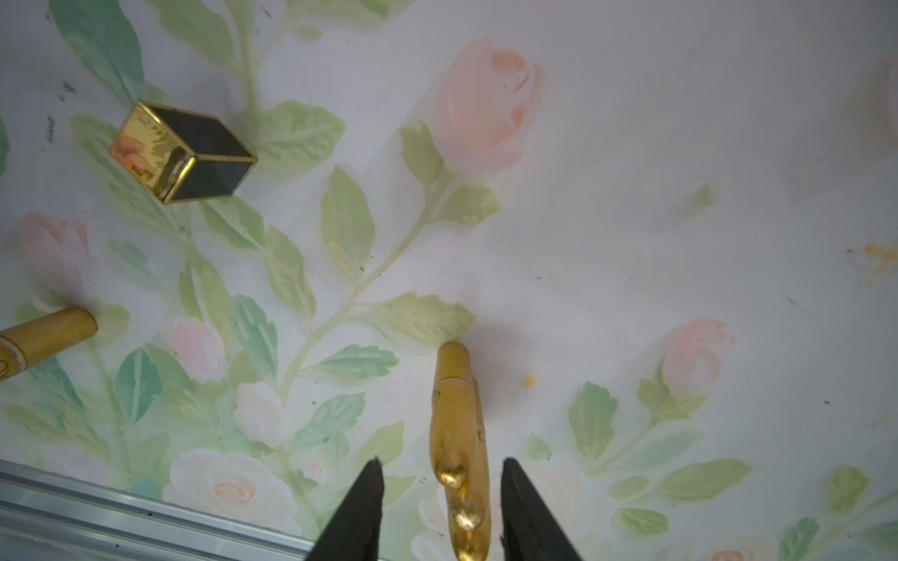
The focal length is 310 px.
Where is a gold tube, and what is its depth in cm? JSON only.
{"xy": [453, 421], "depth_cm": 12.0}
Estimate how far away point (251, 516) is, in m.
0.225
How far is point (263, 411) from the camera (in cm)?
19.2
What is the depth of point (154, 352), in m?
0.181
